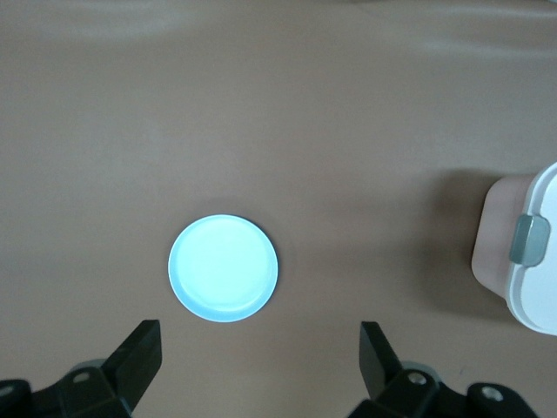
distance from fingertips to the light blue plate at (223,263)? 17.1 in
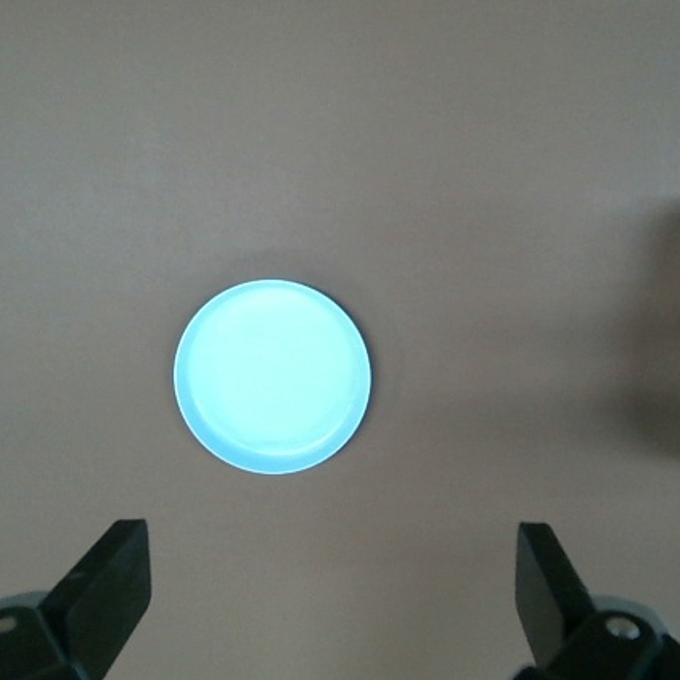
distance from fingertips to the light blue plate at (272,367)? 17.7 in
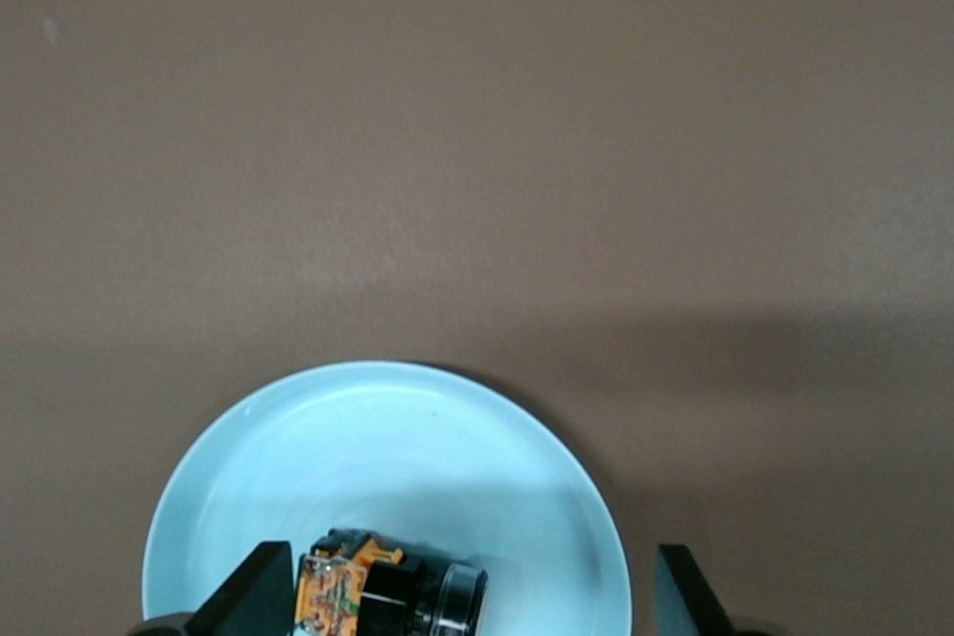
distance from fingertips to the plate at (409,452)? 3.3 in
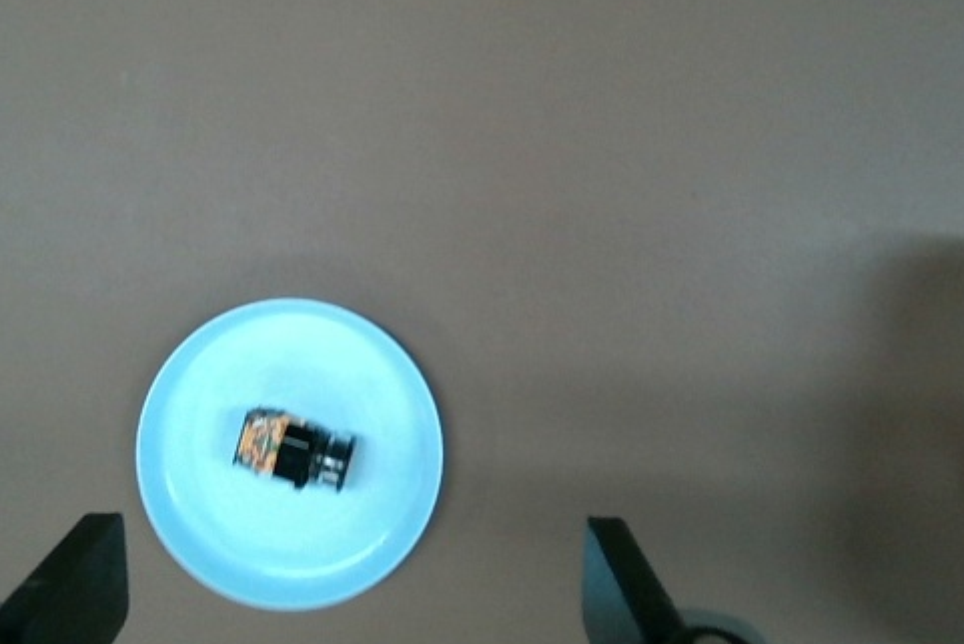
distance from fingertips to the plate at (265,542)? 13.7 in
